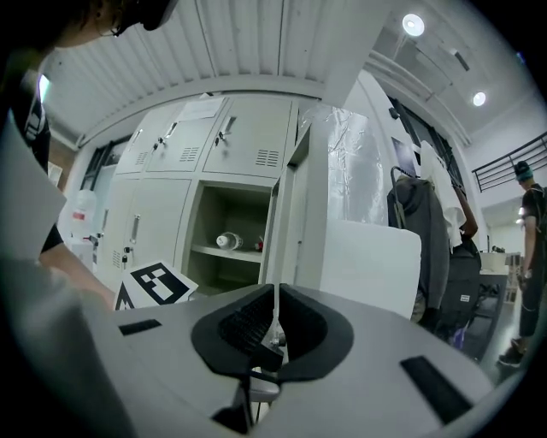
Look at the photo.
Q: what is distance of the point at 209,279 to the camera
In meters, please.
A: 0.57 m
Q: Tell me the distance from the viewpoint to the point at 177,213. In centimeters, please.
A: 35 cm
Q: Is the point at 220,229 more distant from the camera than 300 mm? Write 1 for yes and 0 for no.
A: 1
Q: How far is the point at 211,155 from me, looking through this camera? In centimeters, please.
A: 39 cm
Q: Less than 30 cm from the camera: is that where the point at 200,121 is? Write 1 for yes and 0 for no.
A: 0
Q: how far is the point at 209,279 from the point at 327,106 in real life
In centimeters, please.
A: 110 cm
